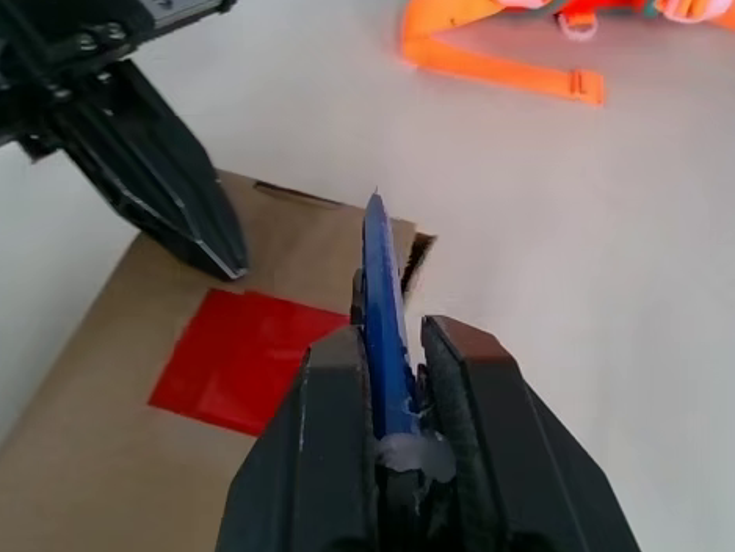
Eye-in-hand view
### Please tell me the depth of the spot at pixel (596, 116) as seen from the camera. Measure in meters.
In this image, the depth of the spot at pixel (596, 116) is roughly 0.356 m.

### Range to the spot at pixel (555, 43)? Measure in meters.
From the viewpoint of this photo, the spot at pixel (555, 43) is 0.396 m away.

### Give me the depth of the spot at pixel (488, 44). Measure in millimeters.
The estimated depth of the spot at pixel (488, 44) from the camera is 385 mm.

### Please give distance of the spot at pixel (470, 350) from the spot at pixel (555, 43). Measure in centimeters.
In the real scene, the spot at pixel (470, 350) and the spot at pixel (555, 43) are separated by 36.8 cm, point to point.

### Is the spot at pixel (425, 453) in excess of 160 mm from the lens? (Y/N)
N

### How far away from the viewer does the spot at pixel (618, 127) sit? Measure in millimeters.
Looking through the camera, the spot at pixel (618, 127) is about 353 mm away.

